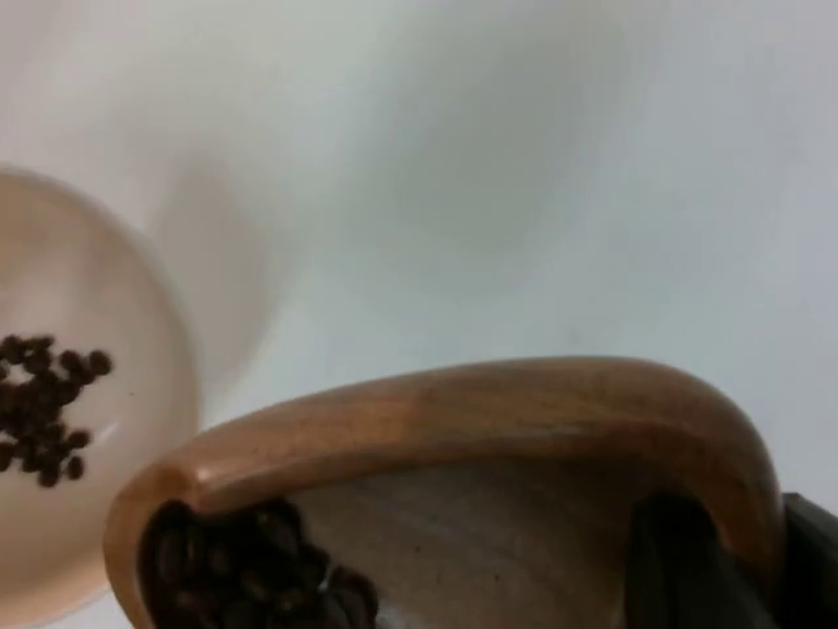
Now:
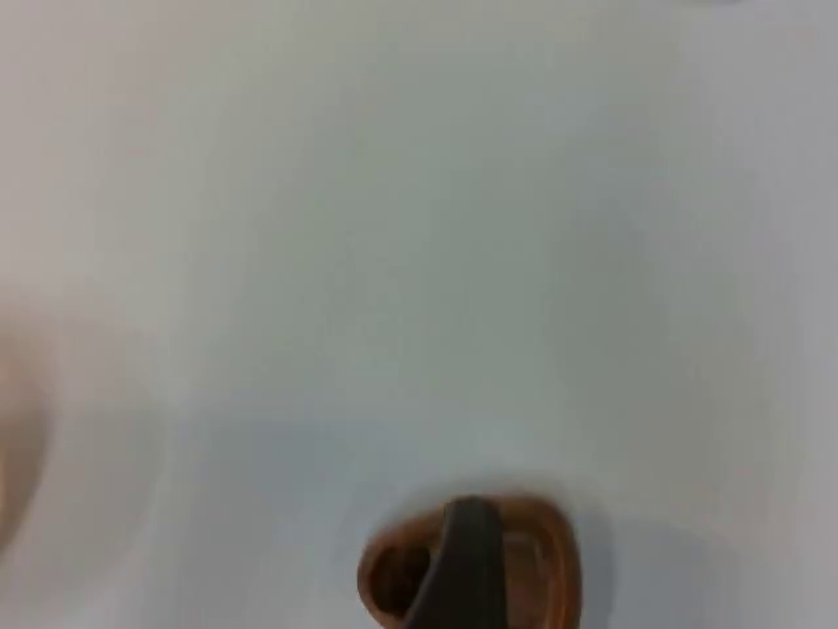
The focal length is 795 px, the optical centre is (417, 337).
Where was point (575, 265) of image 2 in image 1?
[760, 148]
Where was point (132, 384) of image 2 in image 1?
[252, 133]
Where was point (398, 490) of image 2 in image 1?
[505, 328]
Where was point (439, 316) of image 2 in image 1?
[599, 160]
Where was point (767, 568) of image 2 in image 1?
[828, 495]
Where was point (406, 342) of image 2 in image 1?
[556, 178]
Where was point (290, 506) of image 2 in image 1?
[392, 312]
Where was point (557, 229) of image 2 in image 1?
[755, 102]
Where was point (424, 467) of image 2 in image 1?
[538, 313]
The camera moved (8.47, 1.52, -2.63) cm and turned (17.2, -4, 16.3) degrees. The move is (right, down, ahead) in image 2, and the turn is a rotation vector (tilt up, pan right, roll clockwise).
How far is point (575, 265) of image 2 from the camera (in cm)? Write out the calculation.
In image 1: (760, 148)
Lens distortion: small
With the camera's turn undone = (760, 148) rotated by (-17.2, 4, -16.3) degrees = (778, 290)
Shift in x = 778 - 575 = 203 px
Pixels from centre = 778 - 417 = 361 px
Depth = (focal length * move right - pixels from centre * move ahead) / shift = (795 * 8.47 - 361 * (-2.63)) / 203 = (6733.65 - (-949.43)) / 203 = 7683.08 / 203 = 37.8 cm
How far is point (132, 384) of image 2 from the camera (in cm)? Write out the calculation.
In image 1: (252, 133)
Lens distortion: small
With the camera's turn undone = (252, 133) rotated by (-17.2, 4, -16.3) degrees = (296, 418)
Shift in x = 296 - 132 = 164 px
Pixels from centre = 296 - 417 = -121 px
Depth = (focal length * move right - pixels from centre * move ahead) / shift = (795 * 8.47 - (-121) * (-2.63)) / 164 = (6733.65 - 318.23) / 164 = 6415.42 / 164 = 39.1 cm
